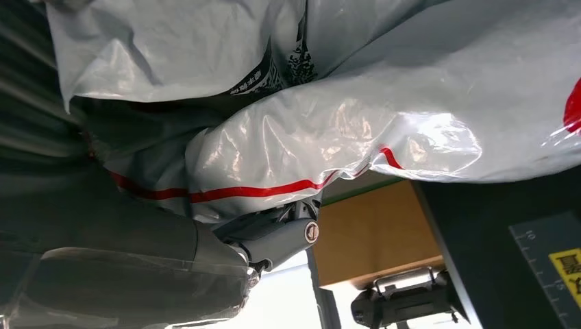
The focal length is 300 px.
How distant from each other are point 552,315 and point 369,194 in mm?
270

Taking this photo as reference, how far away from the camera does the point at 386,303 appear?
0.471m

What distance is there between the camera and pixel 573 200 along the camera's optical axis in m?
0.251

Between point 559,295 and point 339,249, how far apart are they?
0.263m

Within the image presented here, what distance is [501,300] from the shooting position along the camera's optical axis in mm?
235

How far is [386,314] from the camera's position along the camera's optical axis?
18.23 inches

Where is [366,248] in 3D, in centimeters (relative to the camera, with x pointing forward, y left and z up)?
(43.8, -11.5, -11.9)

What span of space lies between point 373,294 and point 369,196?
0.543 feet

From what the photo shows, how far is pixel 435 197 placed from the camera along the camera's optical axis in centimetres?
29.0

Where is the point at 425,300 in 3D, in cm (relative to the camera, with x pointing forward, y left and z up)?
(45.0, -20.8, -20.3)

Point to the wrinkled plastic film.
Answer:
(356, 129)

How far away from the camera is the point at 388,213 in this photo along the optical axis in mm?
447

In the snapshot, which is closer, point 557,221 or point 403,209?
point 557,221

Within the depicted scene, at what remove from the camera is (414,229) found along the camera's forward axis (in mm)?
423

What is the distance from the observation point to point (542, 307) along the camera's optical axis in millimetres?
225

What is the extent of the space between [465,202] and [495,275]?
67 millimetres
